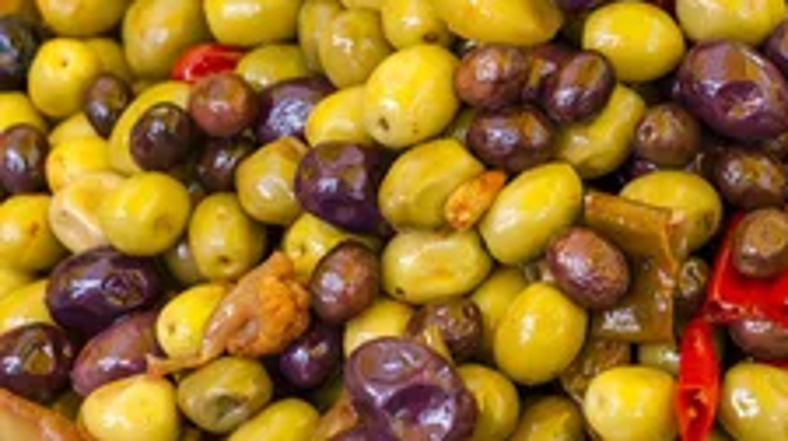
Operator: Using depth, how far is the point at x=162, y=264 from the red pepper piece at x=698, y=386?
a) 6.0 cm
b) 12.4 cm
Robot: b) 12.4 cm
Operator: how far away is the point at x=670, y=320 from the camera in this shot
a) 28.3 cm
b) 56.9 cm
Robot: b) 56.9 cm
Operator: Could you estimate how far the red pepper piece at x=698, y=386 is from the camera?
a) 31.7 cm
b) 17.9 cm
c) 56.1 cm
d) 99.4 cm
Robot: c) 56.1 cm
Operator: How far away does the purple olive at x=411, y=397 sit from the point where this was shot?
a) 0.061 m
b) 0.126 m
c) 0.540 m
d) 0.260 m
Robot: c) 0.540 m
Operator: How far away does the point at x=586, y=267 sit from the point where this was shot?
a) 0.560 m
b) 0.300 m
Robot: a) 0.560 m
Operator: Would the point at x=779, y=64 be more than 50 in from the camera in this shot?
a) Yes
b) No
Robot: b) No
